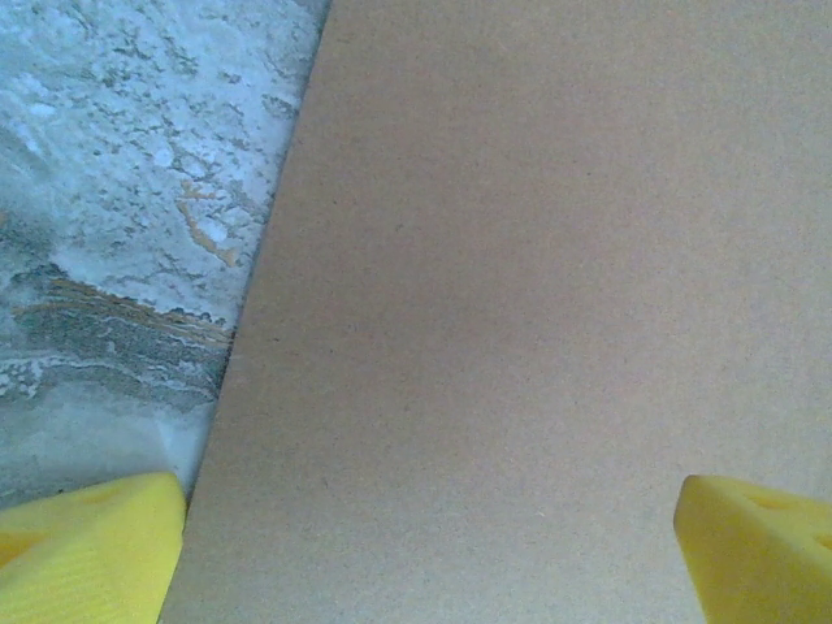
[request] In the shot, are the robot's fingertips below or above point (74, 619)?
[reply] above
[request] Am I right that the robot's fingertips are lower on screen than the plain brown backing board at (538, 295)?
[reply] yes
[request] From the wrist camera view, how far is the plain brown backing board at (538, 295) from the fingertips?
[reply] 5.6 centimeters
